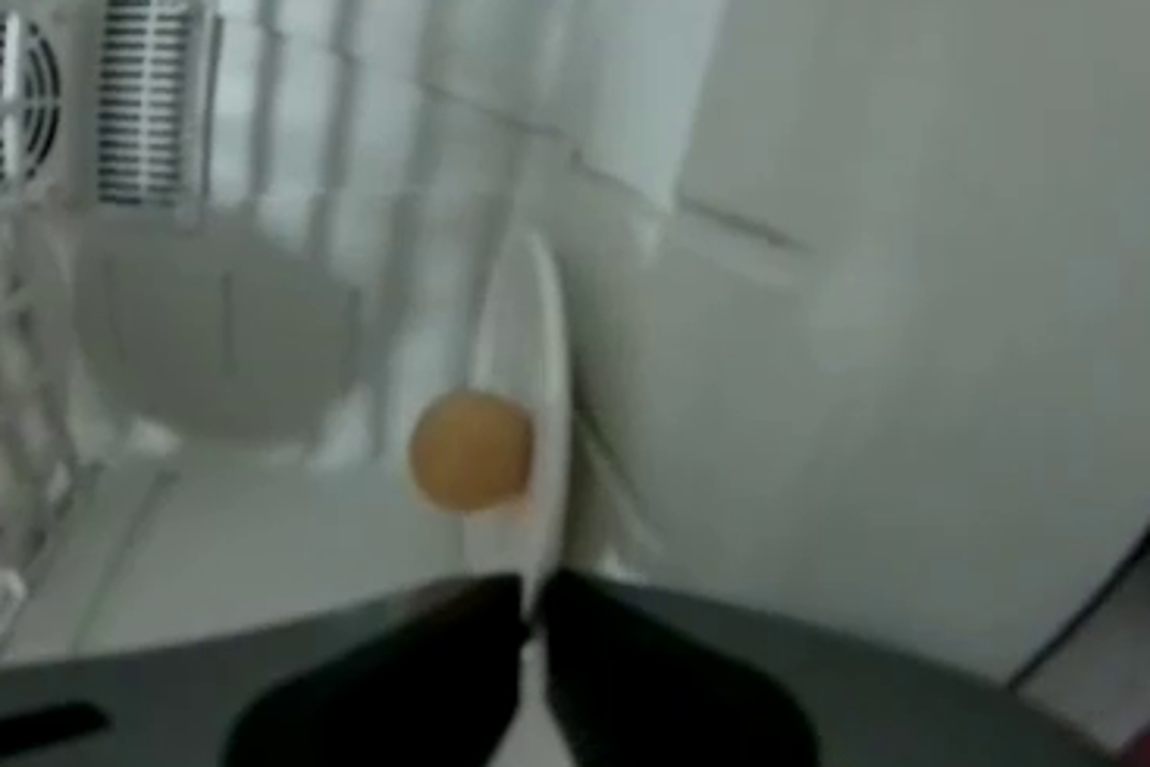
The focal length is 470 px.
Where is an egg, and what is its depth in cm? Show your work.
Pixel: (471, 452)
Edge pixels: (471, 389), (471, 511)
Size in pixels = 511 - 389 = 122 px
Real size: about 3.8 cm
Depth = focal length * real size / size in pixels = 470 * 3.8 / 122 = 14.6 cm
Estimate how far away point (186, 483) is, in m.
0.193
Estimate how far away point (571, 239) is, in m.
0.153
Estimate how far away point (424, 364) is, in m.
0.221
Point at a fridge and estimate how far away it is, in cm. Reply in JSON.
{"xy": [302, 32], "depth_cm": 15.0}
